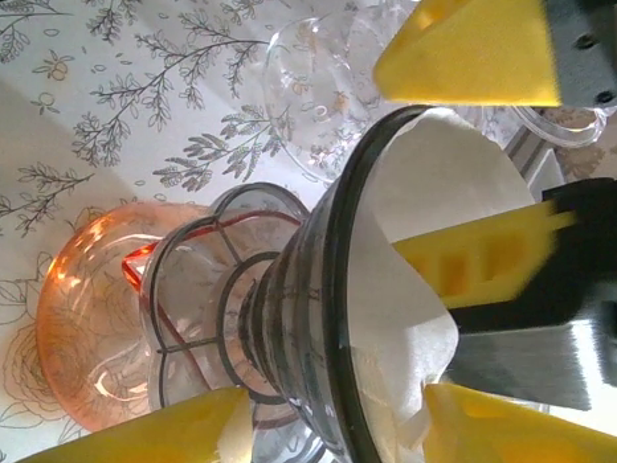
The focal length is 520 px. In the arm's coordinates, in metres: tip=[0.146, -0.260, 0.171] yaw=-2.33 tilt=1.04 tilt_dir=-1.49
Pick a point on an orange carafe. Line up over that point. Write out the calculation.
Orange carafe: pixel (98, 326)
Spot straight below the gripper: (337, 409)
Gap right in the image ≈ 0.025 m (measured in the arm's xy plane; from this camera angle, the point appears left of the landing spot)
Gap up in the image ≈ 0.022 m
Image right, in the arm's axes = (cos(yaw), sin(yaw)) = (cos(-2.33), sin(-2.33)) = (-0.688, -0.725)
Image up, in the arm's axes = (-sin(yaw), cos(yaw)) = (0.725, -0.688)
Move = gap right * image right + gap up * image up = 0.025 * (-0.688, -0.725) + 0.022 * (0.725, -0.688) = (-0.001, -0.033) m
Goal = tip + move = (0.146, -0.260) + (-0.001, -0.033) = (0.145, -0.293) m
Distance to move = sqrt((-0.001)^2 + (-0.033)^2) = 0.033 m
Already lined up (within 0.02 m)? 0.033 >= 0.02, so no
